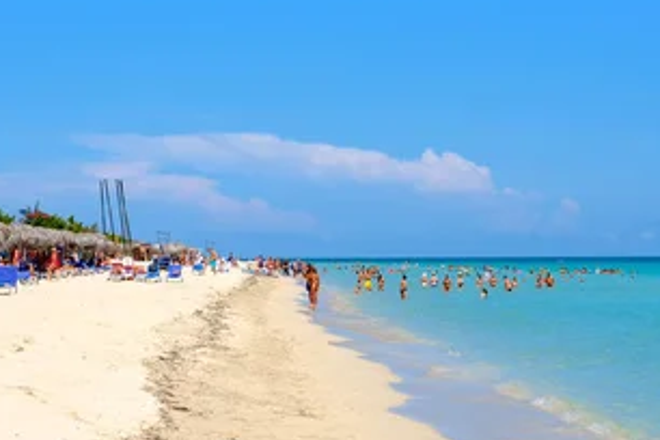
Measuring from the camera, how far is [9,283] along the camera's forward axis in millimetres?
26822

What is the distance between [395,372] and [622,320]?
16817 millimetres

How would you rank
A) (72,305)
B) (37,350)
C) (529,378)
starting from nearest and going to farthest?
(37,350) → (529,378) → (72,305)

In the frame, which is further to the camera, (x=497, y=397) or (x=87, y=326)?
(x=87, y=326)

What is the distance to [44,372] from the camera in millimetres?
10112

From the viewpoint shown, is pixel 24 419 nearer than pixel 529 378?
Yes

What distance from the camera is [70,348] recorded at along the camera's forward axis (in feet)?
41.7

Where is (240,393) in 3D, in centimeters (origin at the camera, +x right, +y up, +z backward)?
(-103, -200, -1166)

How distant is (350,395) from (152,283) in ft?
88.5

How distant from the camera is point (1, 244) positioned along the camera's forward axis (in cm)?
3566

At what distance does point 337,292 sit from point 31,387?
44.6 metres

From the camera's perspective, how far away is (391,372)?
1630 cm

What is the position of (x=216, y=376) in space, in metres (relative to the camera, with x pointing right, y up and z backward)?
(-1.44, -1.99, -12.90)

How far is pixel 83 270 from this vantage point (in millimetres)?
48111

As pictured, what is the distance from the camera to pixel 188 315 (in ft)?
75.4

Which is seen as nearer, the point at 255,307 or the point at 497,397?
the point at 497,397

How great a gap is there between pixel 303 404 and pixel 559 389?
463cm

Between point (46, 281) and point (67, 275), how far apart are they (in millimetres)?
6591

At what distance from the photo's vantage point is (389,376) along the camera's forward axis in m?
15.6

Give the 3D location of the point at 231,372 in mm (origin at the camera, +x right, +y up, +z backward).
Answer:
(-1329, -2058, -13722)

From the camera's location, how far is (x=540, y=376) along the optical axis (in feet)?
52.7

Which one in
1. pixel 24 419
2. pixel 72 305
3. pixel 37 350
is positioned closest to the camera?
pixel 24 419

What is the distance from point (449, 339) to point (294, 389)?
37.2 ft
